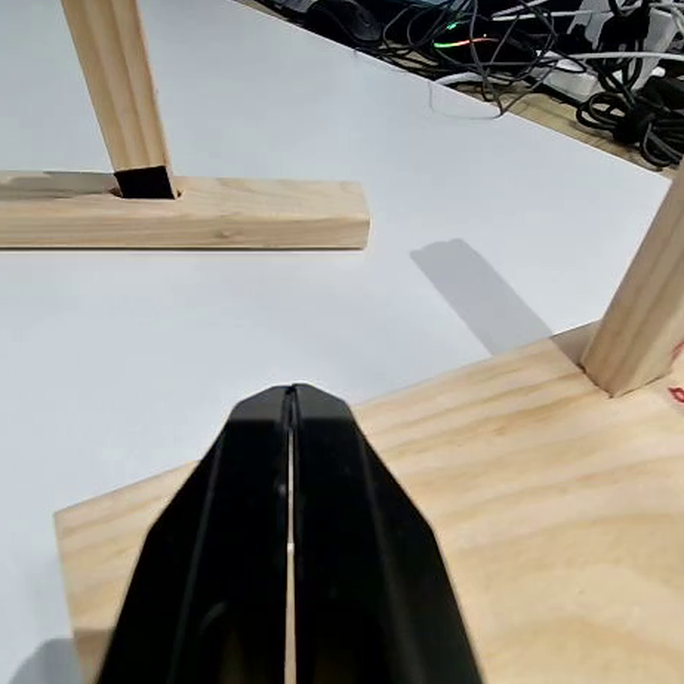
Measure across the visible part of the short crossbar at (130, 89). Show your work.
True size ≈ 2.7 cm
Edge pixels: (91, 98), (153, 85)
Size in the image = √((153 − 91)² + (98 − 85)²) = 63 px
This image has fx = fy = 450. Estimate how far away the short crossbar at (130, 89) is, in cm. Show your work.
Distance = focal length × true size ÷ size in the image = 450 × 2.7 ÷ 63 = 19.3 cm
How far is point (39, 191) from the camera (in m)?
0.22
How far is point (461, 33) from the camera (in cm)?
49.4
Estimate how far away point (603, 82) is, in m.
0.48
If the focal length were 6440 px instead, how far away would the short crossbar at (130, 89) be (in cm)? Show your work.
Distance = focal length × true size ÷ size in the image = 6440 × 2.7 ÷ 63 = 276.0 cm
